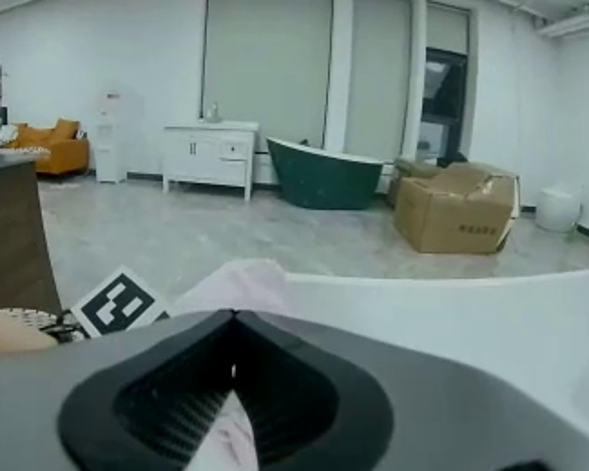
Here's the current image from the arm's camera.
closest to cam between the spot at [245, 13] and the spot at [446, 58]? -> spot at [245, 13]
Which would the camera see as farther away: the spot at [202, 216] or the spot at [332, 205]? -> spot at [332, 205]
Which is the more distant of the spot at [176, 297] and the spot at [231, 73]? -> spot at [231, 73]
